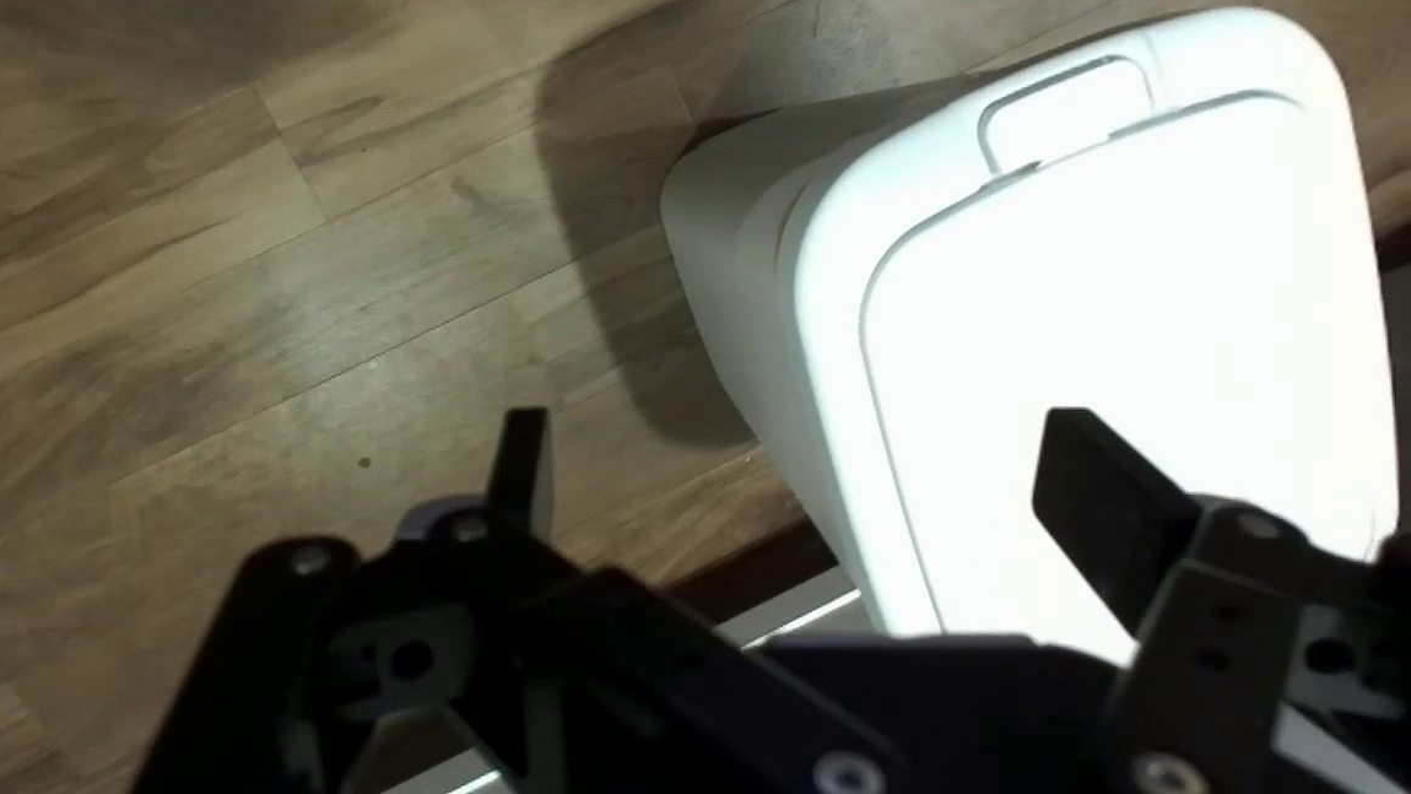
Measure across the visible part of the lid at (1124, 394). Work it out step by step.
Physical span ~ 25.8 cm
Opposite edges: (892, 471), (1341, 324)
Span in pixels = sqrt((1341 - 892)**2 + (471 - 324)**2) = 472 px
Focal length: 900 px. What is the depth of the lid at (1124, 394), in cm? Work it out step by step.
Depth = focal length * physical span / span in pixels = 900 * 25.8 / 472 = 49.2 cm
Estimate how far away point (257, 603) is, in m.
0.099
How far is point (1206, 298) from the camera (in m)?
0.462
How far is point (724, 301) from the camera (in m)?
0.719
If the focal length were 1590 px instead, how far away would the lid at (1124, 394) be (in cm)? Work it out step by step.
Depth = focal length * physical span / span in pixels = 1590 * 25.8 / 472 = 86.9 cm
